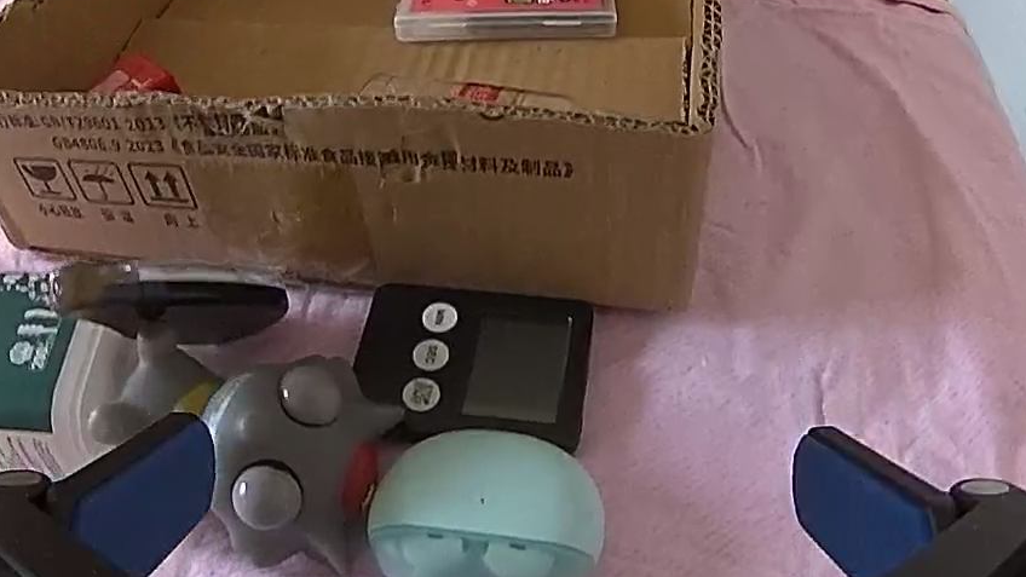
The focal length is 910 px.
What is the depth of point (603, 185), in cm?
23.9
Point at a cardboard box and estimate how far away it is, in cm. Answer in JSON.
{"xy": [278, 167], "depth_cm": 25.3}
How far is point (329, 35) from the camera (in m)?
0.37
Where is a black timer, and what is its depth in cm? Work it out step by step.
Position in the image: (466, 358)
Edge pixels: (356, 356), (588, 377)
Size in pixels = √((588 - 356)² + (377 - 356)²) = 233 px
Actual size ≈ 6.9 cm
Distance = focal length × actual size / size in pixels = 910 × 6.9 / 233 = 26.9 cm
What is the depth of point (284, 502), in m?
0.21
